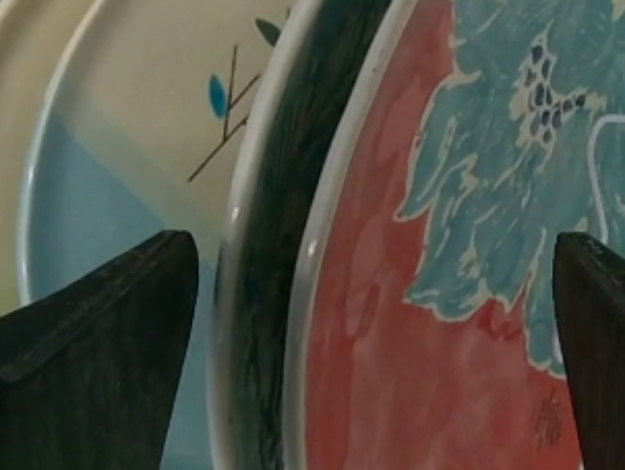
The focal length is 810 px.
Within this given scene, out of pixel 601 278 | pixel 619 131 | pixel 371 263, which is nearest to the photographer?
pixel 601 278

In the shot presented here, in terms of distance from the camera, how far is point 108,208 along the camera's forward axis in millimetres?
220

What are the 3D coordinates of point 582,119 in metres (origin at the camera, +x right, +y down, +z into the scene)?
(0.085, -0.036, 0.245)

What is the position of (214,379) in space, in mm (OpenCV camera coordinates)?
(-18, 27, 156)

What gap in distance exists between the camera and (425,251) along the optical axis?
7.82 inches

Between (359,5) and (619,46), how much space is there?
0.129 meters

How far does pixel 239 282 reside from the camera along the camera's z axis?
152mm

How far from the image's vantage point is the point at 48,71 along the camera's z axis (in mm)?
220

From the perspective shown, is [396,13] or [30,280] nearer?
[396,13]

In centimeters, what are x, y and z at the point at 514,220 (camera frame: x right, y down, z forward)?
(5.8, -0.4, 23.1)

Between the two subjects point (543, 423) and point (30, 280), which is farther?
point (543, 423)

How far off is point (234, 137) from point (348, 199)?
98 mm

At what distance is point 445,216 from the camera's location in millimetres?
202

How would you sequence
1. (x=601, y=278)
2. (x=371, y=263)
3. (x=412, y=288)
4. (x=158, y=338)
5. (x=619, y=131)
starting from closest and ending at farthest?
(x=601, y=278)
(x=158, y=338)
(x=371, y=263)
(x=412, y=288)
(x=619, y=131)

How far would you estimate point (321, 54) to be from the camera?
0.504ft

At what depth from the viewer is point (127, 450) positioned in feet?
0.401

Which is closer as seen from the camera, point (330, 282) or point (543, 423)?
point (330, 282)

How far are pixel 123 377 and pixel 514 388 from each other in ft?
0.540

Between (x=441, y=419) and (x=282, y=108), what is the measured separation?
10.9 cm

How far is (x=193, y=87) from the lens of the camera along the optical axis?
0.750ft

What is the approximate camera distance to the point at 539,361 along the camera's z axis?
0.264 meters

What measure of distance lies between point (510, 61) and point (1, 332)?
0.147 meters
